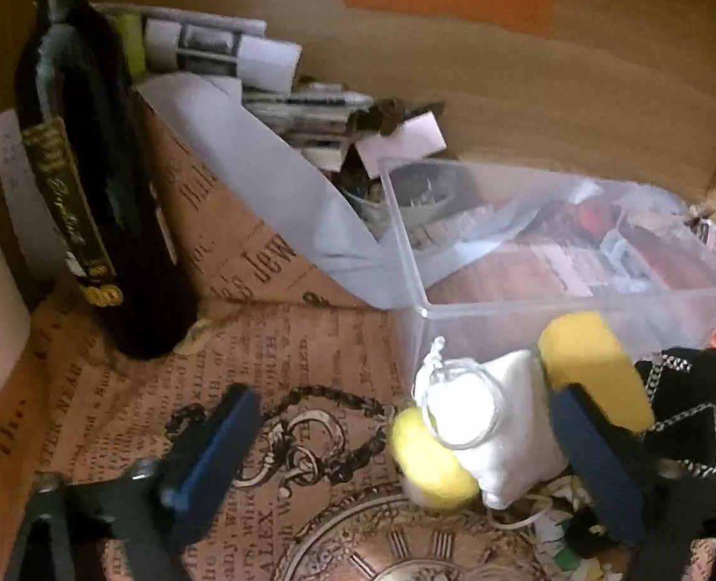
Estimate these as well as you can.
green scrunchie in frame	no
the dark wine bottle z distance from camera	0.16 m
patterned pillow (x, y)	not in view
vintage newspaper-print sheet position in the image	(256, 366)
